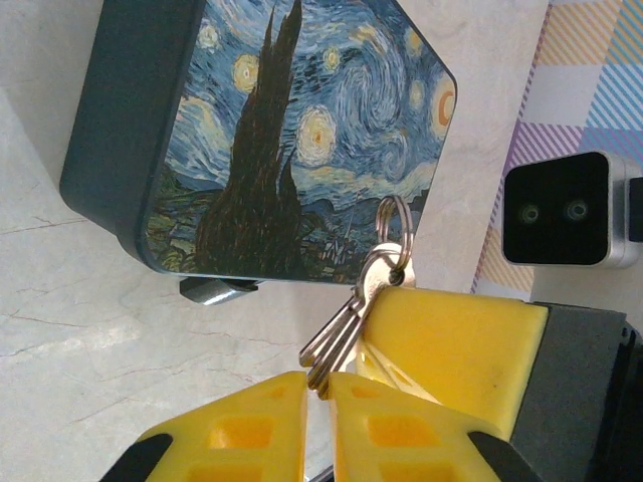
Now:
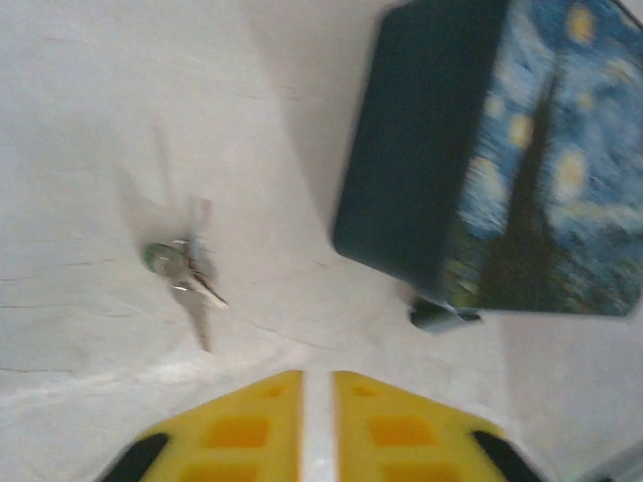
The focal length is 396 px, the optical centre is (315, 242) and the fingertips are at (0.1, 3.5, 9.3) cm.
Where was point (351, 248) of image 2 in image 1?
[77, 203]
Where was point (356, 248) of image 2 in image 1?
[80, 202]
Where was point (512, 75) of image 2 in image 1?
[232, 4]
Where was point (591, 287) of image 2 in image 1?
[351, 258]
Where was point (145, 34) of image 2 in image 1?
out of view
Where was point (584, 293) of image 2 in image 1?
[343, 263]
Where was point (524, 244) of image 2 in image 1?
[260, 204]
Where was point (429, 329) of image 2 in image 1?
[202, 301]
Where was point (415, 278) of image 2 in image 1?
[126, 236]
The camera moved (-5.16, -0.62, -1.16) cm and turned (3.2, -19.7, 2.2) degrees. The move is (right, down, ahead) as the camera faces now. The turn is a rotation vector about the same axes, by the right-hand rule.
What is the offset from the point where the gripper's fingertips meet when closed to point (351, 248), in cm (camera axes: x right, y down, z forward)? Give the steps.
In image 1: (77, 203)
Lens distortion: small
Corrected for the turn = (77, 203) rotated by (-3.2, 19.7, -2.2) degrees = (236, 234)
Shift in x = 236 - 351 = -115 px
Pixels from centre = 236 - 315 = -79 px
Depth = (focal length * move right - pixels from centre * move ahead) / shift = (396 * (-5.16) - (-79) * (-1.16)) / (-115) = (-2043.36 - 91.64) / (-115) = -2135 / (-115) = 18.6 cm
Right of the camera = (x - centre x) * depth / focal length = (351 - 315) * 18.6 / 396 = 1.7 cm
Down from the camera = (y - centre y) * depth / focal length = (248 - 242) * 18.6 / 396 = 0.3 cm
Offset = (right, down, depth) - fingertips = (1.7, 0.3, 18.6) - (0.1, 3.5, 9.3) = (1.6, -3.2, 9.3) cm
Between the fingers? no
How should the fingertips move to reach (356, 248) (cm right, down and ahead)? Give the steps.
In image 1: (80, 202)
Lens distortion: small
Corrected for the turn = (80, 202) rotated by (-3.2, 19.7, -2.2) degrees = (238, 233)
Shift in x = 238 - 356 = -118 px
Pixels from centre = 238 - 315 = -77 px
Depth = (focal length * move right - pixels from centre * move ahead) / shift = (396 * (-5.16) - (-77) * (-1.16)) / (-118) = (-2043.36 - 89.32) / (-118) = -2132.68 / (-118) = 18.1 cm
Right of the camera = (x - centre x) * depth / focal length = (356 - 315) * 18.1 / 396 = 1.9 cm
Down from the camera = (y - centre y) * depth / focal length = (248 - 242) * 18.1 / 396 = 0.3 cm
Offset = (right, down, depth) - fingertips = (1.9, 0.3, 18.1) - (0.1, 3.5, 9.3) = (1.8, -3.2, 8.8) cm
Between the fingers? no
